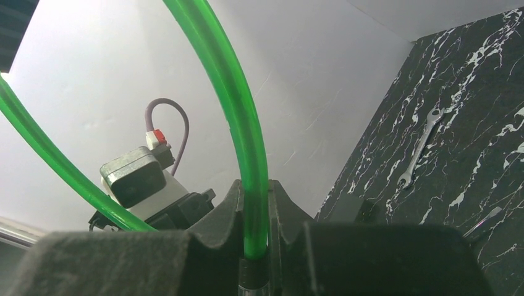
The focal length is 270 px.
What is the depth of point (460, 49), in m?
0.56
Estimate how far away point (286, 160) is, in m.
0.84
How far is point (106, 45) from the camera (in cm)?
71.7
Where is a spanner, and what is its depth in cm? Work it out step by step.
Position in the image: (435, 114)
Opposite edges: (402, 186), (437, 110)
Apparent size = √((437 − 402)² + (186 − 110)²) = 84 px
Actual size ≈ 17.5 cm
Distance = focal length × actual size ÷ apparent size = 270 × 17.5 ÷ 84 = 56.2 cm
